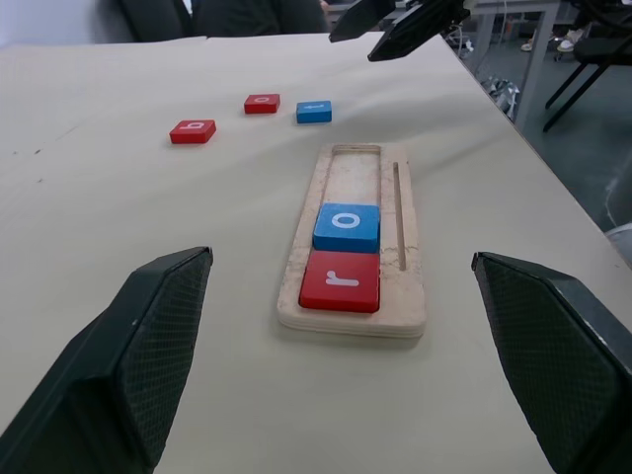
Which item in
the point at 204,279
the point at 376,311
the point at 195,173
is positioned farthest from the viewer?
the point at 195,173

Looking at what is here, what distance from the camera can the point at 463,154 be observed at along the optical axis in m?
0.264

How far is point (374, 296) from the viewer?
14.7cm

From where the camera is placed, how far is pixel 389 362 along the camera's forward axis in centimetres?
13.7

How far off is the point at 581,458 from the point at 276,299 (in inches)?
4.66

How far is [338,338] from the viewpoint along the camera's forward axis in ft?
0.481

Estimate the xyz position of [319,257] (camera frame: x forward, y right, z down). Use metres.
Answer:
(0.165, 0.002, 0.006)

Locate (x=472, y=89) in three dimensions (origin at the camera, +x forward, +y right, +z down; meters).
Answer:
(0.357, 0.147, -0.143)

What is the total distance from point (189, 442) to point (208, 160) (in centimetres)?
21.0

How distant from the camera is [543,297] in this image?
0.237 ft

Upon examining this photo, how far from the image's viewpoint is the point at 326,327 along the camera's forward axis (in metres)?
0.146

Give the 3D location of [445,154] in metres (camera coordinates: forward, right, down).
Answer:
(0.265, 0.090, -0.060)

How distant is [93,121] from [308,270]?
312 millimetres

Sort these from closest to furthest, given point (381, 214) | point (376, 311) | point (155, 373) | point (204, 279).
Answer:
point (155, 373) < point (204, 279) < point (376, 311) < point (381, 214)

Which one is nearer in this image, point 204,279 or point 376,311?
point 204,279

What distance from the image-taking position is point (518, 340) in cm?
8.1

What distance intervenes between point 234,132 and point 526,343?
11.22 inches

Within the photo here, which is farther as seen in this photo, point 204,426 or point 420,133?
point 420,133

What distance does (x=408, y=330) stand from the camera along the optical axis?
0.465 feet

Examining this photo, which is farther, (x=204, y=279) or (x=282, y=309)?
(x=282, y=309)

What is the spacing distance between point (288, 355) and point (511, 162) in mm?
202

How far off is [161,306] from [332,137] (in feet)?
0.819

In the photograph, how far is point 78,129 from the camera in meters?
0.346
